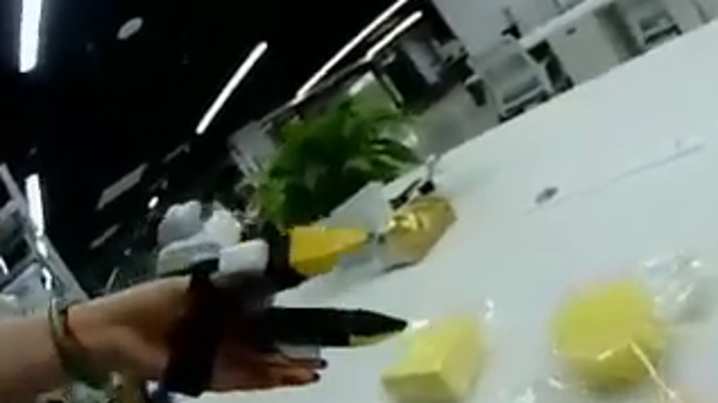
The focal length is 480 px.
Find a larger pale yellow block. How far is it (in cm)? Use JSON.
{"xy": [442, 363], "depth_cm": 39.7}
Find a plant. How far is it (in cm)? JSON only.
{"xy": [352, 148], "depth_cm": 93.4}
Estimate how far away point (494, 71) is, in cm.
354.1
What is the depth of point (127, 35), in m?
3.201
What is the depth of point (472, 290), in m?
0.577
